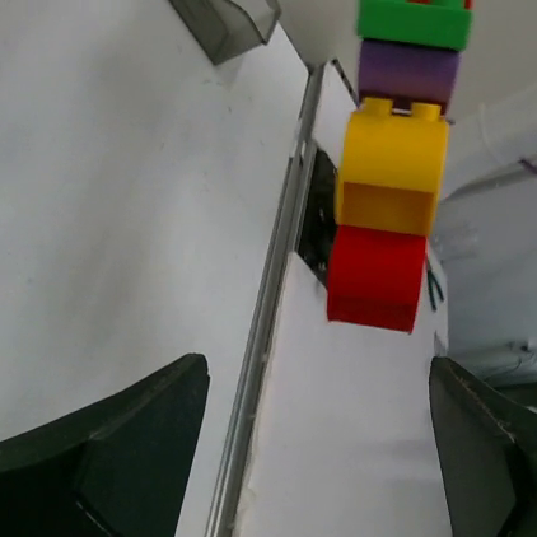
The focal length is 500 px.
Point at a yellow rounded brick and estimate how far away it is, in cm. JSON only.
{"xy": [392, 164], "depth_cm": 15.4}
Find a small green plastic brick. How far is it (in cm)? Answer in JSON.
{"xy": [438, 24], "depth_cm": 13.6}
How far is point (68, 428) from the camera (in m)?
0.090
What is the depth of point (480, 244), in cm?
121.1
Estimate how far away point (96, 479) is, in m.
0.083
